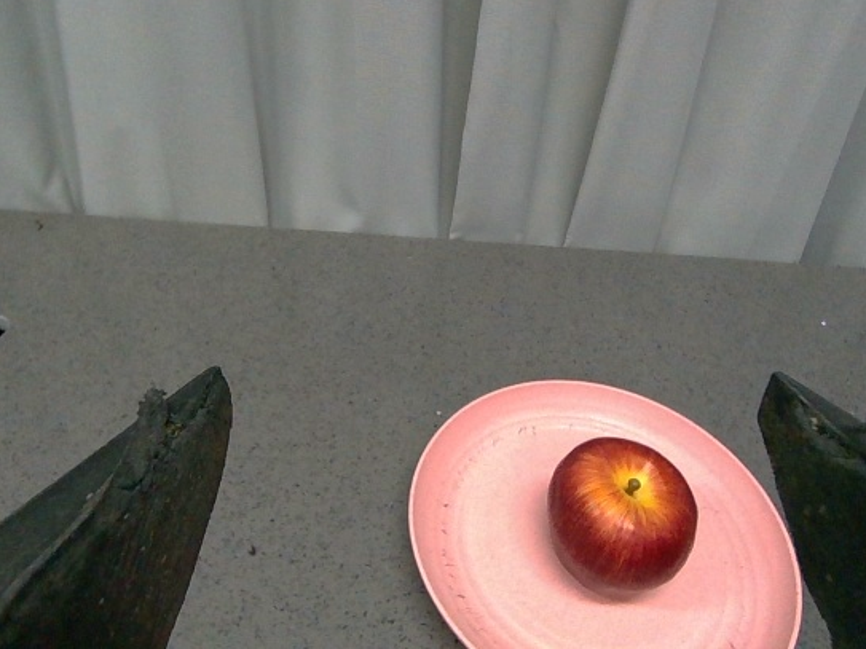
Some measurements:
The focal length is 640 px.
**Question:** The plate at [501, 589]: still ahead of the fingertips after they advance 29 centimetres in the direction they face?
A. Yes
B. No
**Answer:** B

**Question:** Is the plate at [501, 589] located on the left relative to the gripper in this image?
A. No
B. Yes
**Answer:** A

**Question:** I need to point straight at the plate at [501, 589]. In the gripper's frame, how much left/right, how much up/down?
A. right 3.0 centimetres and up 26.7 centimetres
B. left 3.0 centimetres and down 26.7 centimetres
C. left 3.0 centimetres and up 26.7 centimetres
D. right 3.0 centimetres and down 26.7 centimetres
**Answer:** D

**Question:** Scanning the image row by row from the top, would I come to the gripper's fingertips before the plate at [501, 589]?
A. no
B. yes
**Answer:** B

